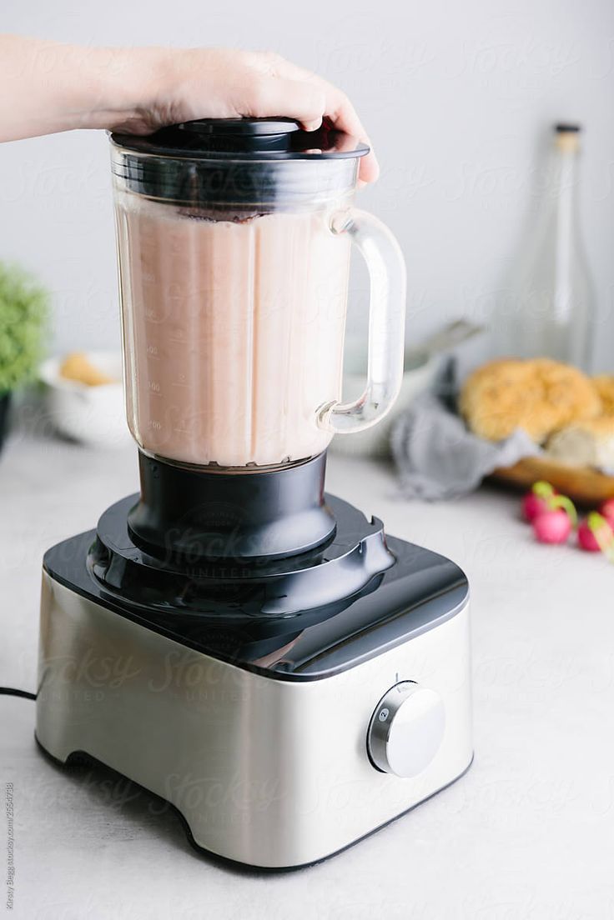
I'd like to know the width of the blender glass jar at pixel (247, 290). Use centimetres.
Just about 19.3 cm.

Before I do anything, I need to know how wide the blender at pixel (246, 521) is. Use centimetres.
About 22.9 cm across.

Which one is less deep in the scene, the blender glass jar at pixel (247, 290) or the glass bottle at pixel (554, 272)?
That's the blender glass jar.

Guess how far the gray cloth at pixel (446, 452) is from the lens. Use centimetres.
Around 145.7 cm.

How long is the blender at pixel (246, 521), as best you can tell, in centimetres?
Around 43.0 cm, longest side.

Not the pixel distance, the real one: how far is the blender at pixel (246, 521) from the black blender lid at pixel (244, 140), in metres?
My estimate is 0.220 m.

